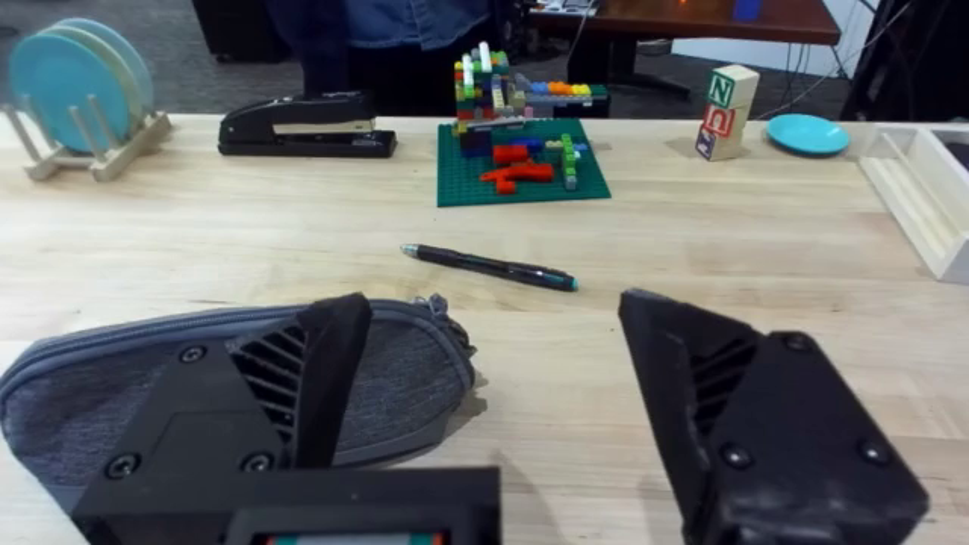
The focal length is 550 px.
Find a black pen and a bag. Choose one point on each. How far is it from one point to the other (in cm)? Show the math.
Black pen: at (488, 268), depth: about 42.9 cm
Bag: at (401, 382), depth: about 28.8 cm
Gap in the image plane: about 7.3 cm
Depth gap = 42.9 - 28.8 = 14.1 cm
Distance = sqrt(gap in the image plane^2 + depth gap^2) = sqrt(7.3^2 + 14.1^2) = 15.9 cm
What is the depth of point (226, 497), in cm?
9.9
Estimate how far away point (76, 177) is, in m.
0.554
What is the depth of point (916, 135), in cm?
50.8
